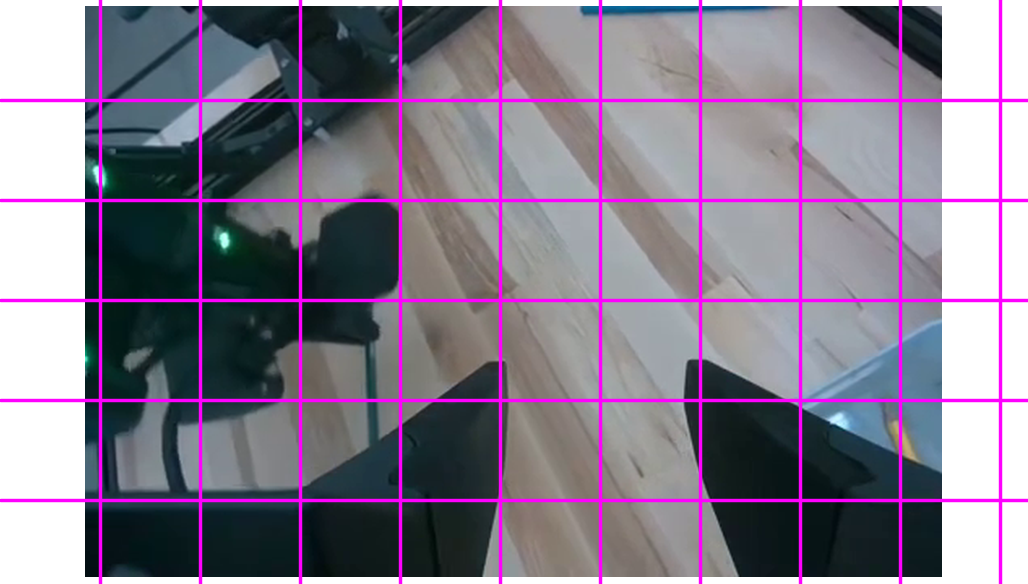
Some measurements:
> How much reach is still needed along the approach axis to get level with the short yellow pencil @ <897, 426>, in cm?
14.6 cm
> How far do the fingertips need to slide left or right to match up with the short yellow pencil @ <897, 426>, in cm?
18.2 cm to the right
